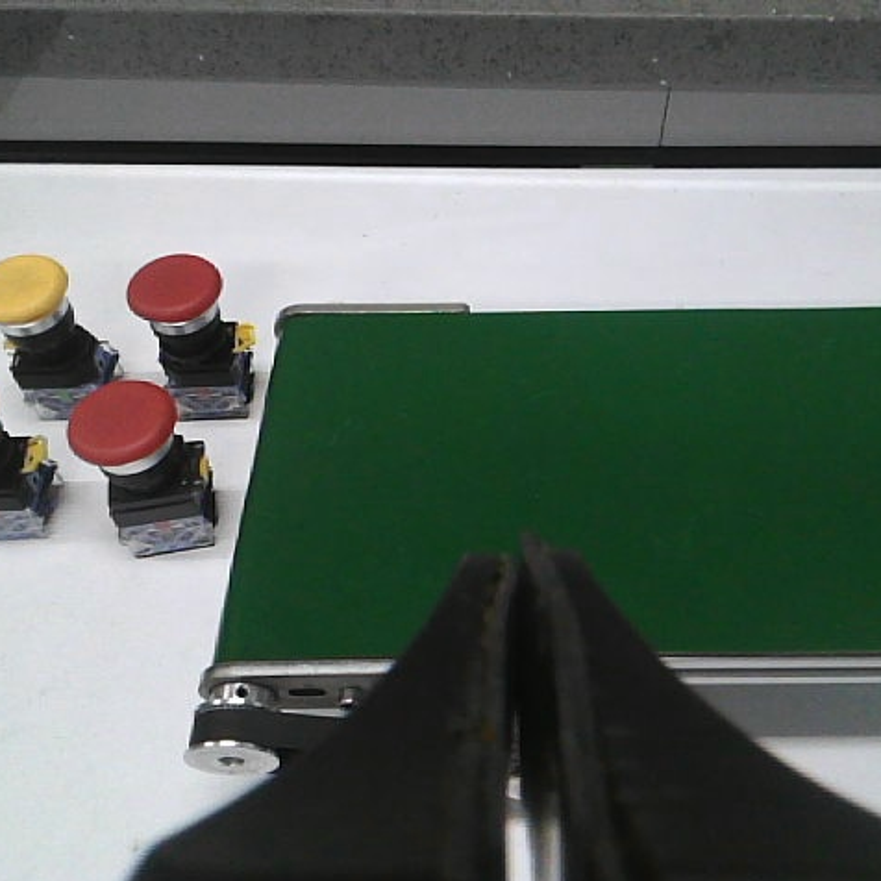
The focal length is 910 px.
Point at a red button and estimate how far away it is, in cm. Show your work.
Pixel: (174, 287)
Endpoints: (128, 288), (221, 288)
Size in the image = 221 - 128 = 93 px
Real size ≈ 3.7 cm
Distance from the camera = focal length × real size / size in the image = 910 × 3.7 / 93 = 36.2 cm
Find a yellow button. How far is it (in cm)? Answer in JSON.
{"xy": [23, 287], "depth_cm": 37.2}
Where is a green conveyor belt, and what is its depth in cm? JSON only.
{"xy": [804, 480], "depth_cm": 32.3}
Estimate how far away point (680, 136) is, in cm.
53.5
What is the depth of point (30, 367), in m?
0.395
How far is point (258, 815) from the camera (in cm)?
6.1
